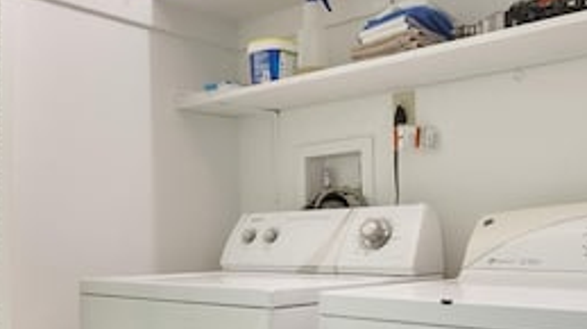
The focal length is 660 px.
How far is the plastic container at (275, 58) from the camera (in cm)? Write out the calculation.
Opposite edges: (246, 61), (297, 61)
Physical size ≈ 16.9 cm
Size in pixels = 297 − 246 = 51 px
Depth = focal length × physical size ÷ size in pixels = 660 × 16.9 ÷ 51 = 218.7 cm
